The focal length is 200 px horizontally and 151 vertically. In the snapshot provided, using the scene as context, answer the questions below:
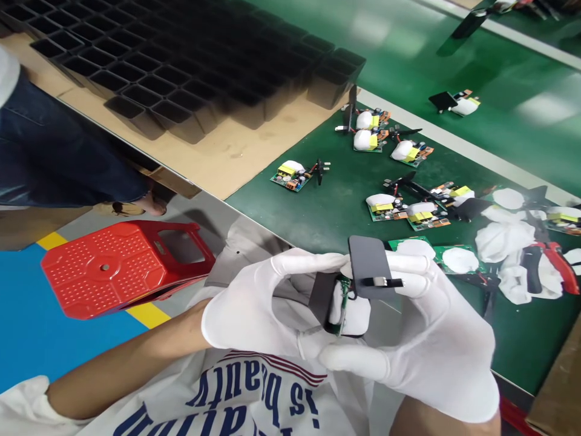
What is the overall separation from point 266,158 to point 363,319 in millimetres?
294

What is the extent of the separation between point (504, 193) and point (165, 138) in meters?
0.548

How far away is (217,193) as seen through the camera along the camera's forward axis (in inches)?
11.72

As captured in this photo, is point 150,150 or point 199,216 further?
point 199,216

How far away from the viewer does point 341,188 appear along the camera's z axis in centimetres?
32.4

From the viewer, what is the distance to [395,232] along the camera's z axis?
0.315 meters

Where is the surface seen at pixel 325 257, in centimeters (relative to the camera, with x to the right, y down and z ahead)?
(2.6, 4.0, 15.3)

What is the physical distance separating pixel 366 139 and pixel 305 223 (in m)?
0.206

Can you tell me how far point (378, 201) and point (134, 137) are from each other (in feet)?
1.329

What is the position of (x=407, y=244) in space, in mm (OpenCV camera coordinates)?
(160, 48, 288)

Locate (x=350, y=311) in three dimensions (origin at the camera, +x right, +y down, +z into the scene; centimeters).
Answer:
(4.1, 8.6, 14.4)

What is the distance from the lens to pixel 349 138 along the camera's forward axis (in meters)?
0.350

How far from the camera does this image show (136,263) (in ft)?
1.762

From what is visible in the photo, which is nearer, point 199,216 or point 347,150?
point 347,150

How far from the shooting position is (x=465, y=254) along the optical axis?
29.1cm

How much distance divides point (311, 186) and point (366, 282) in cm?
22.2

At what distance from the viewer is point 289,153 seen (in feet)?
1.080

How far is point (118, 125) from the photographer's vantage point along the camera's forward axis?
1.029 feet

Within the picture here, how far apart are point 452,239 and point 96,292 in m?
0.821

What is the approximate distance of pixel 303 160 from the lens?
12.87 inches
